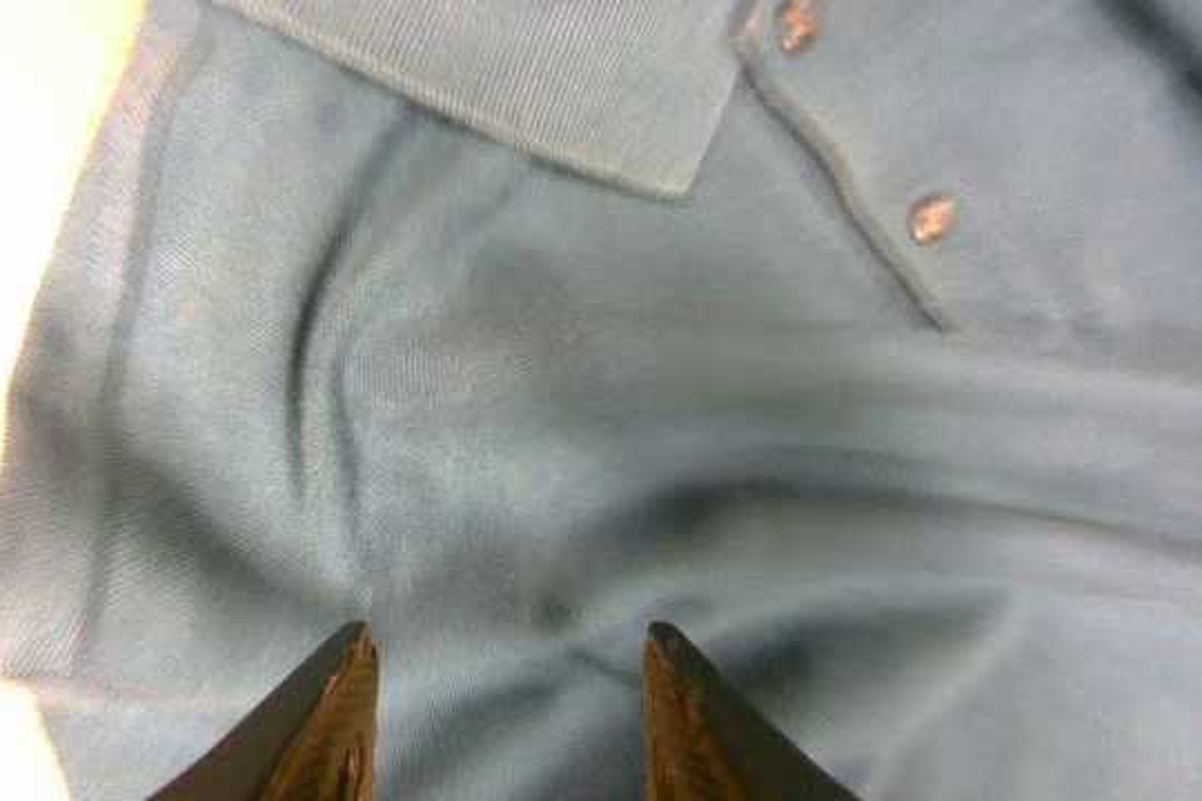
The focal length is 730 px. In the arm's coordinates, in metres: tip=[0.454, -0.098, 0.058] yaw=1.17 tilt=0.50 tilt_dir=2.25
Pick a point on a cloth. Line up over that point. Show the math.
Cloth: pixel (517, 370)
Where the gripper would land: (433, 544)
Gap right in the picture: about 0.019 m
Gap up in the picture: about 0.040 m
Picture right, in the arm's axes = (cos(yaw), sin(yaw)) = (cos(1.17), sin(1.17)) = (0.390, 0.921)
Picture up, in the arm's axes = (-sin(yaw), cos(yaw)) = (-0.921, 0.390)
Move = gap right * picture right + gap up * picture up = 0.019 * (0.390, 0.921) + 0.040 * (-0.921, 0.390) = (-0.029, 0.033) m
Target = tip + move = (0.454, -0.098) + (-0.029, 0.033) = (0.425, -0.065) m
Length of the move = sqrt((-0.029)^2 + 0.033^2) = 0.044 m
Lined up before the move (within 0.02 m)? 0.044 >= 0.02, so no
